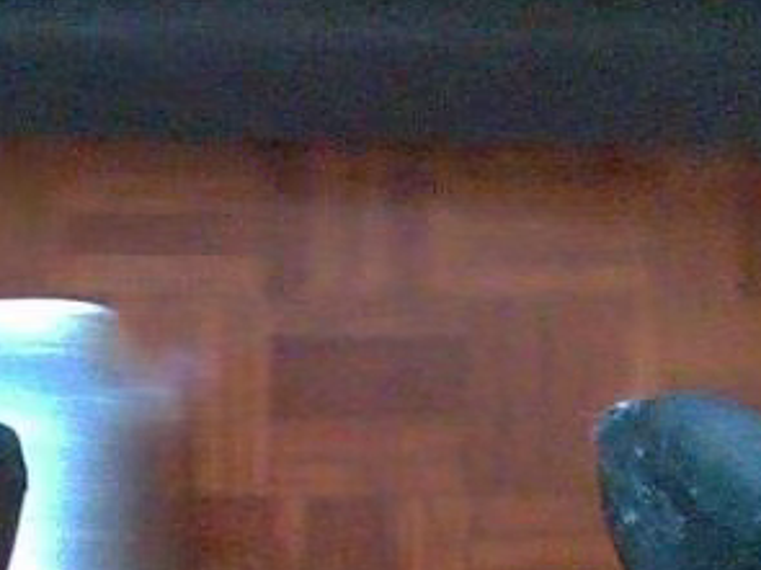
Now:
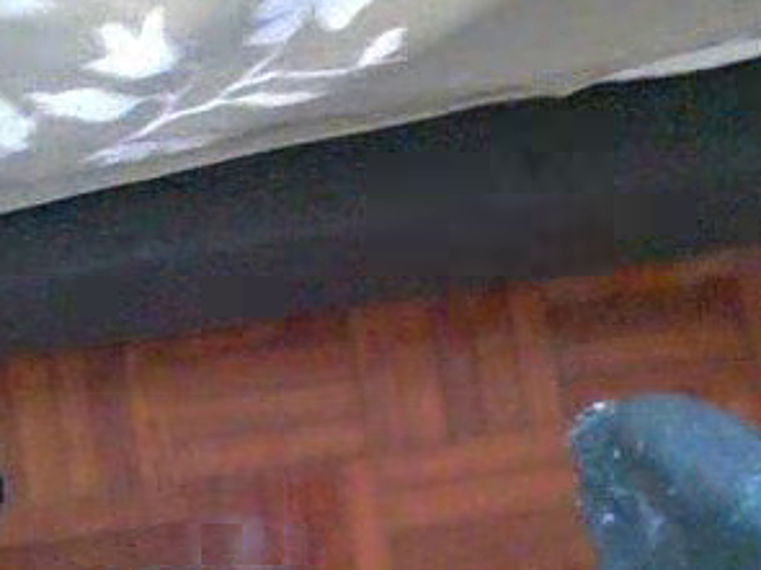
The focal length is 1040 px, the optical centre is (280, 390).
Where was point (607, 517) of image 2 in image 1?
on the gripper
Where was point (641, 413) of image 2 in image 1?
on the gripper
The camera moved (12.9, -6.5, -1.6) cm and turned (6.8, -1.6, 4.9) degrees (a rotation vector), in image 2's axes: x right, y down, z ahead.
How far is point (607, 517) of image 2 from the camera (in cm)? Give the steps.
Same point in image 1: it moves with the camera, so can't triangulate
Depth by eye ≈ 10.0 cm
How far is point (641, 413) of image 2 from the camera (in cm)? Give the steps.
Same point in image 1: it moves with the camera, so can't triangulate
Depth by eye ≈ 9.4 cm
